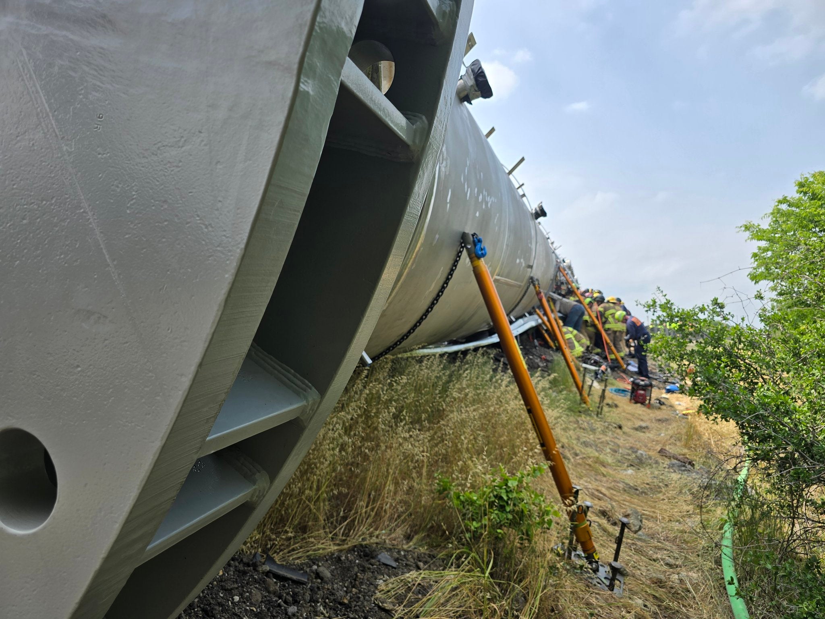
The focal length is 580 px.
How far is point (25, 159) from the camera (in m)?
1.524
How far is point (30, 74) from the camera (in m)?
1.528
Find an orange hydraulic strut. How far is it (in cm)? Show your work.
Location: (531, 395)
Opposite edges: (467, 232), (593, 563)
Size in pixels = √((593 − 467)² + (563 − 232)²) = 354 px
True size ≈ 235.6 cm
Distance = focal length × true size / size in pixels = 580 × 235.6 / 354 = 386.0 cm
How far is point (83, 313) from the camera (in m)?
1.454
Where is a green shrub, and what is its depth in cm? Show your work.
Location: (502, 505)
Opposite edges: (439, 493), (558, 510)
Size in pixels = √((558 − 439)² + (510 − 493)²) = 120 px
True size ≈ 68.0 cm
Distance = focal length × true size / size in pixels = 580 × 68.0 / 120 = 328.7 cm
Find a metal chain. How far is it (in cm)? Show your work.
Location: (428, 308)
Opposite edges: (374, 361), (464, 244)
Size in pixels = √((464 − 374)² + (361 − 244)²) = 148 px
True size ≈ 102.8 cm
Distance = focal length × true size / size in pixels = 580 × 102.8 / 148 = 402.9 cm
